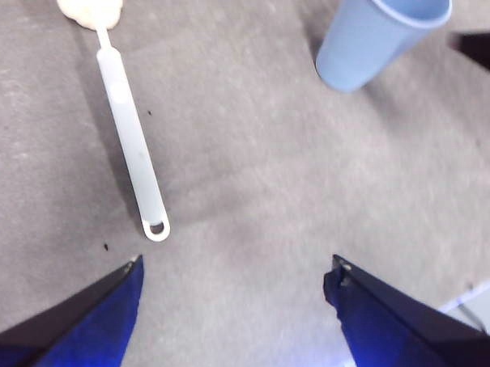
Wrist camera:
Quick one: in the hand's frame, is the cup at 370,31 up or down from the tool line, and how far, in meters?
0.090 meters up

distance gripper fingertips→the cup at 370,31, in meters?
0.246 meters

